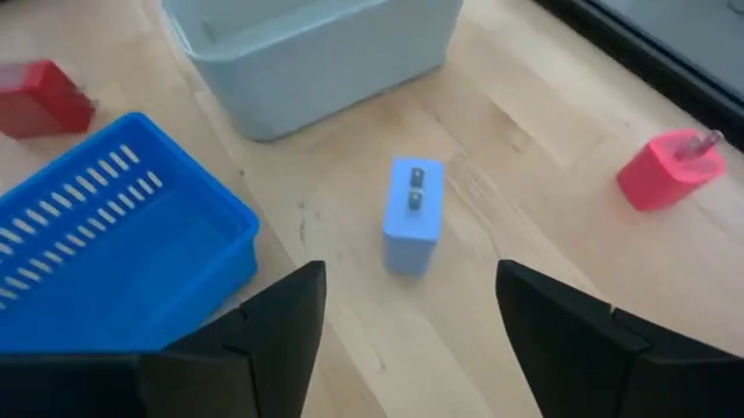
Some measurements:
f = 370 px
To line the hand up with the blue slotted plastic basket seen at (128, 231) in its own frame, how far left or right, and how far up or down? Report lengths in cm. 16.4 cm left, then 3.8 cm down
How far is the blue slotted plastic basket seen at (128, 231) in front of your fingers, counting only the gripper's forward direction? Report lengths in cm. Approximately 11.6 cm
